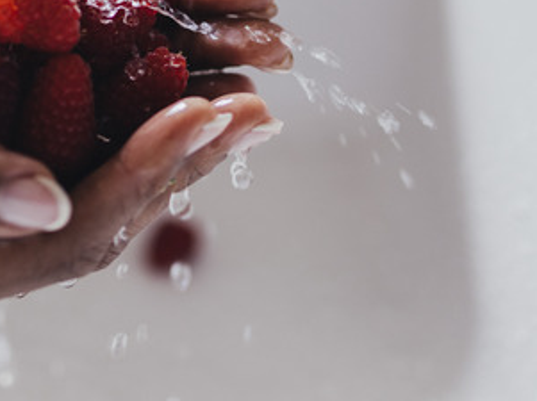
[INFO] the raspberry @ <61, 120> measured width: 1.7 cm
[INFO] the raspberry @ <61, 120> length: 2.9 cm
